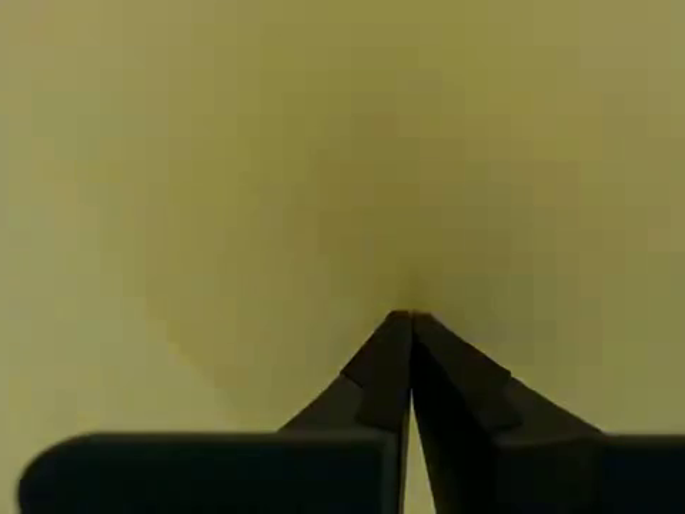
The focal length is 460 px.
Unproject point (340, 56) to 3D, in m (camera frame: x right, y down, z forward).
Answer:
(0.000, -0.038, 0.087)

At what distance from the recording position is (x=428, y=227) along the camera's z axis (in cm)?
9.1

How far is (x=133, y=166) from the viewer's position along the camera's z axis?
0.319 ft

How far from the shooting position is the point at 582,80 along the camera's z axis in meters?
0.081

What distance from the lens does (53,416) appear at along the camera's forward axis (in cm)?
11.3

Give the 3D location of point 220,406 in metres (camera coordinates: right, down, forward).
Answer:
(-0.027, 0.034, 0.106)

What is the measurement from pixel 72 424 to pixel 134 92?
78mm

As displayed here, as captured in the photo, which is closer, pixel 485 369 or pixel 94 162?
pixel 485 369

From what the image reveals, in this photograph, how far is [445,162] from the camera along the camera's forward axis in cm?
8.8

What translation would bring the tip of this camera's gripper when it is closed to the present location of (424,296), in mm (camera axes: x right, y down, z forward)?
(-1, -11, -14)

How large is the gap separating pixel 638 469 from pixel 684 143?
7.3 centimetres

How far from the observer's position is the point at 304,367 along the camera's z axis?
10.1cm

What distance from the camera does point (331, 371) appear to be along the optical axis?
101 mm

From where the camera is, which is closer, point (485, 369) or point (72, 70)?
point (485, 369)

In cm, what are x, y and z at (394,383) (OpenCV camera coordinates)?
(0.8, 1.9, 7.0)

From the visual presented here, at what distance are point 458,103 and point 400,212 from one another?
0.023 m

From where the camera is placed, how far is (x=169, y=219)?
0.323 ft

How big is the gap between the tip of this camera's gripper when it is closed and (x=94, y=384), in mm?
75

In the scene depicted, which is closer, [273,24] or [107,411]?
[273,24]

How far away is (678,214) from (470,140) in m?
0.042

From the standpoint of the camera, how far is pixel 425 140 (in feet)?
0.287

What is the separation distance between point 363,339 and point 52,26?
8.8 cm

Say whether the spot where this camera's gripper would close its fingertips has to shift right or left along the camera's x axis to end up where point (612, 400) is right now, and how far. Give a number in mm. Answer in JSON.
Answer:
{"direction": "right", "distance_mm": 38}

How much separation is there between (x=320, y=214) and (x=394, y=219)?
0.049ft
